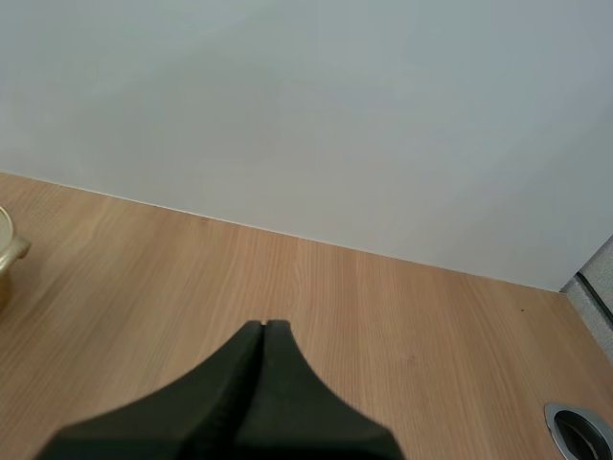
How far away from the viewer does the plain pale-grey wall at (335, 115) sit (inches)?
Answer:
16.3
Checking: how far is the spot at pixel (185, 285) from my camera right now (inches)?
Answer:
16.3
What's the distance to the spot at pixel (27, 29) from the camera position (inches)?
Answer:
14.9
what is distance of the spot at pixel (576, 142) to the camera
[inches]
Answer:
16.4
